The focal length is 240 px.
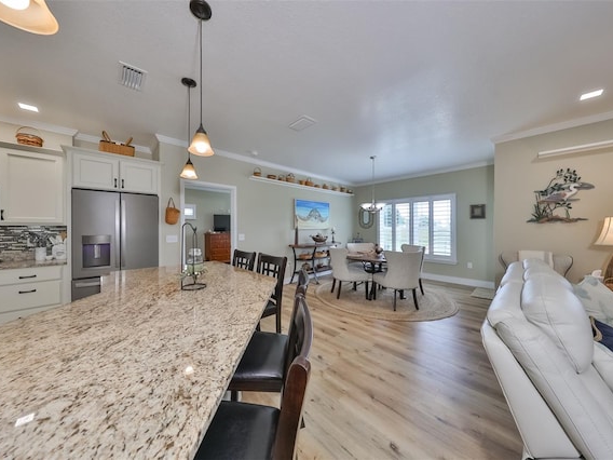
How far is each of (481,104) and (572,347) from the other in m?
2.66

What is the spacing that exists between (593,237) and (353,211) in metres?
4.66

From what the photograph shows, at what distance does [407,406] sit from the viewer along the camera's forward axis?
174 cm

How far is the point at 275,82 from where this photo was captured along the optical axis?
2.22 meters

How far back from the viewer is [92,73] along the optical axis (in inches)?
79.0

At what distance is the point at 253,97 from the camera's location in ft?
8.12

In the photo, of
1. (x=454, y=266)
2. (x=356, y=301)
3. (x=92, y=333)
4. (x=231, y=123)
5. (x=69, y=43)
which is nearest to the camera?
(x=92, y=333)

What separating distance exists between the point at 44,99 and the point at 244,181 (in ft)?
8.60

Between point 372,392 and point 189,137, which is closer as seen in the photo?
point 372,392

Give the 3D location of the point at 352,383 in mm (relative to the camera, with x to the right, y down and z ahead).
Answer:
(364, 1257, 1964)

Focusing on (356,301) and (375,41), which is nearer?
(375,41)

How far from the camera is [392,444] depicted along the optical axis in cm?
144

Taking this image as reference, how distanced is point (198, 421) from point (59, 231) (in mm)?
3901

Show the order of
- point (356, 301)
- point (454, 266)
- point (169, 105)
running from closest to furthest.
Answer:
point (169, 105) → point (356, 301) → point (454, 266)

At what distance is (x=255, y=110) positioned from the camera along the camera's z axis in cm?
273

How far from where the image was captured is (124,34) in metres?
1.62

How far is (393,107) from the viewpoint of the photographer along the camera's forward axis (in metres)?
2.76

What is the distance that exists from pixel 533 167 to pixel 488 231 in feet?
6.48

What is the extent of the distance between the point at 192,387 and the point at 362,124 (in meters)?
3.30

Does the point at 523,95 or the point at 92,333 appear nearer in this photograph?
the point at 92,333

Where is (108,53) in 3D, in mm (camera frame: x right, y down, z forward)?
(-1557, -1380, 1789)

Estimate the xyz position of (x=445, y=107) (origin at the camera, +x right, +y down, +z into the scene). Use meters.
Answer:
(1.57, -1.40, 2.79)

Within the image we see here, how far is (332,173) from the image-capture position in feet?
19.3
